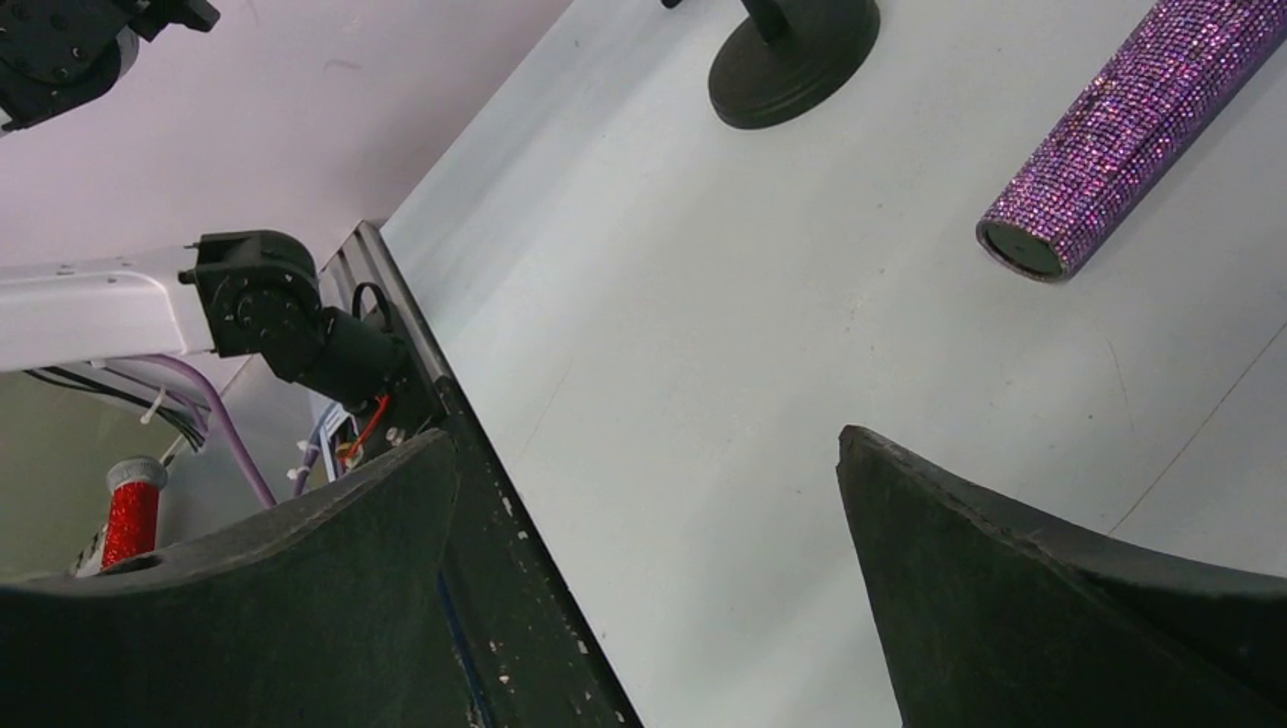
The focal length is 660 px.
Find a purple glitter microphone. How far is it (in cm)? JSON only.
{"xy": [1199, 44], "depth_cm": 21.7}
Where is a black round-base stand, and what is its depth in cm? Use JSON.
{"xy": [797, 49], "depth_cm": 38.1}
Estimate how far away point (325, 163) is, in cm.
70.1
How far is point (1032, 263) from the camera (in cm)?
24.4
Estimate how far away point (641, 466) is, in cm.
32.5
